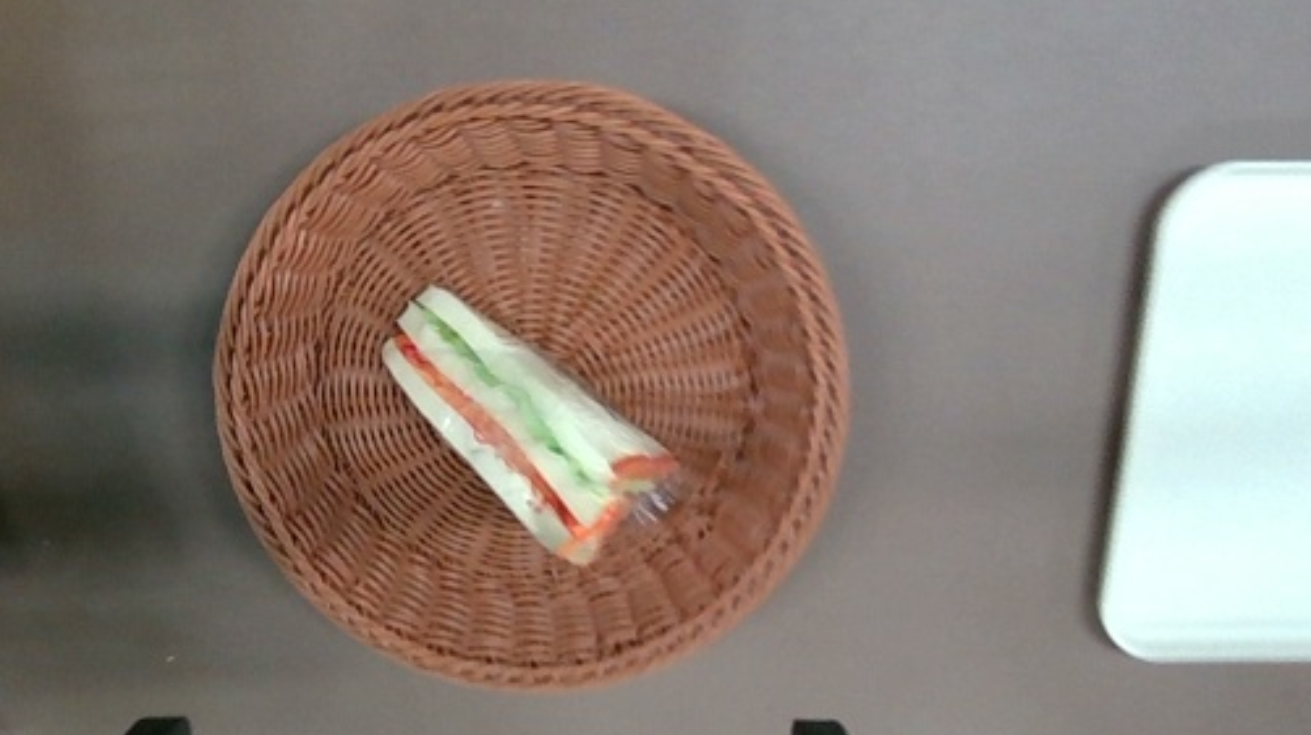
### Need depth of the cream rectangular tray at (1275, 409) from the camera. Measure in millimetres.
520 mm

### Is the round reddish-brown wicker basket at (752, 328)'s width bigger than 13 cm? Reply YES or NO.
YES

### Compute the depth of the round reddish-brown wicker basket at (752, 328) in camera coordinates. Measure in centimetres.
49.7 cm

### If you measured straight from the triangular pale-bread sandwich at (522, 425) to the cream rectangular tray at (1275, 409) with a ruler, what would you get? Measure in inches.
15.5 in

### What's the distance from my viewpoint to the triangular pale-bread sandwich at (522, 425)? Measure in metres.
0.429 m

